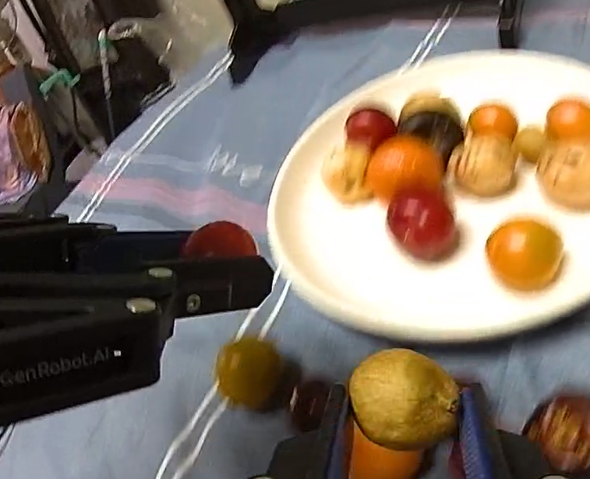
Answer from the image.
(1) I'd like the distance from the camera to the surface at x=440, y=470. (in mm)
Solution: approx. 190 millimetres
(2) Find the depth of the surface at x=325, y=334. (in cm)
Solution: approx. 27.3 centimetres
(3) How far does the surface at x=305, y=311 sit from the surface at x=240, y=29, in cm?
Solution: approx. 44.8 centimetres
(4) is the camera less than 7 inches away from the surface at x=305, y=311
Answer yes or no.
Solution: no
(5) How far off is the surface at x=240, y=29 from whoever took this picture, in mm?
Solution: approx. 592 millimetres
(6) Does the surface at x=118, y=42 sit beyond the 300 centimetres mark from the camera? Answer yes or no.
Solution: no
